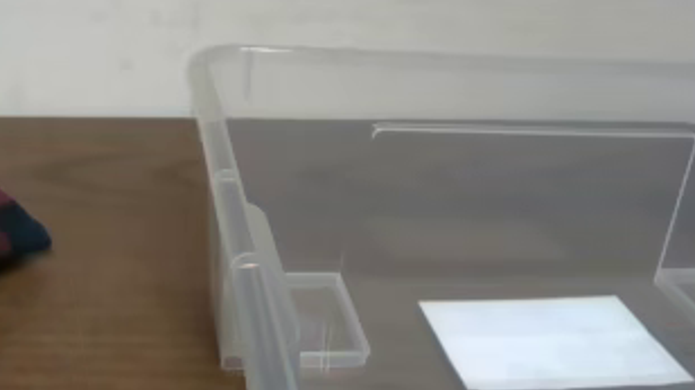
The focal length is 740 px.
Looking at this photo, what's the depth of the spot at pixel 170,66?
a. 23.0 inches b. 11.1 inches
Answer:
a.
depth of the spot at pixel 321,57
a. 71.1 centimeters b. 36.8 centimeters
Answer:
b.
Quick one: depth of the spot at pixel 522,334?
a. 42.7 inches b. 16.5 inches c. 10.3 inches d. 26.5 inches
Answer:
b.
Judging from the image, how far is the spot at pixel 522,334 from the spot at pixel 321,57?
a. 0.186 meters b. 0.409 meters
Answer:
a.
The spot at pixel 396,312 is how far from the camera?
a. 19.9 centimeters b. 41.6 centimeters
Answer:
b.
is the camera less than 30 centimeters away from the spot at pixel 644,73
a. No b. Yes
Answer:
a.
